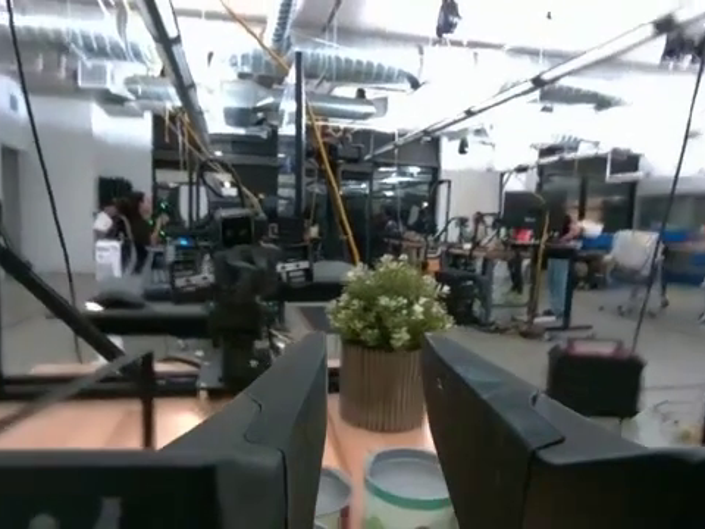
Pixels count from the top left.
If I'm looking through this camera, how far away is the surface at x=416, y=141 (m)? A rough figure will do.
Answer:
5.3
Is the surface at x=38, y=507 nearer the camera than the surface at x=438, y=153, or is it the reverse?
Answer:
surface at x=38, y=507
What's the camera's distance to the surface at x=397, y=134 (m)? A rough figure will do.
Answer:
5.3
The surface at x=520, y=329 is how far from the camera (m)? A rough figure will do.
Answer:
4.4
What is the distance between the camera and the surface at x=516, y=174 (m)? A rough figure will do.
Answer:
5.3
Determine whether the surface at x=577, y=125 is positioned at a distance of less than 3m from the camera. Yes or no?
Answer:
no
